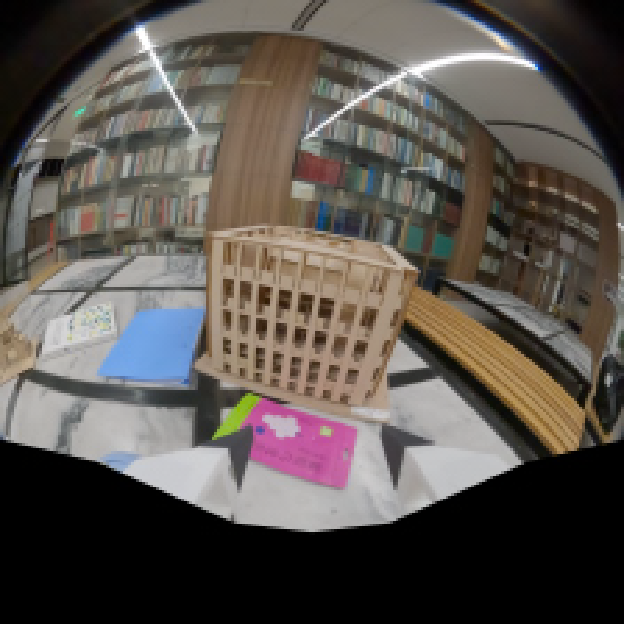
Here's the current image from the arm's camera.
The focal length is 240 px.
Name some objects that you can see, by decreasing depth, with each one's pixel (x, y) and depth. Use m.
- bookshelf: [391, 171], 2.176 m
- white book: [123, 207], 1.528 m
- blue folder: [160, 344], 0.489 m
- pink packet: [291, 441], 0.337 m

